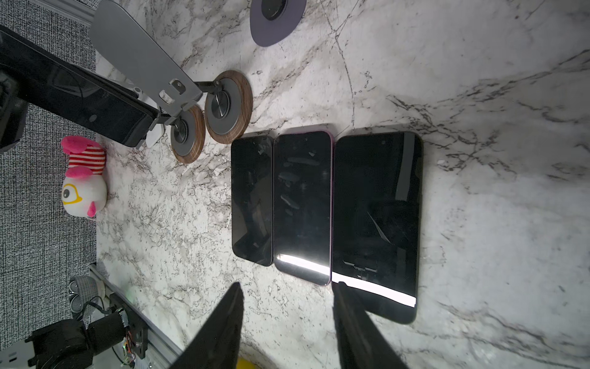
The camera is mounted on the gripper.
What distance is pixel 393,147 from the camera at?
=> From where the picture was taken, pixel 393,147 is about 16.6 centimetres away.
Tell me the distance from the viewpoint to pixel 154,29.
=> From the viewpoint of this photo, pixel 154,29 is 41.2 centimetres away.
What's the additional depth of pixel 78,133 compared with pixel 115,45?
=> In this image, pixel 78,133 is behind pixel 115,45 by roughly 44.8 centimetres.
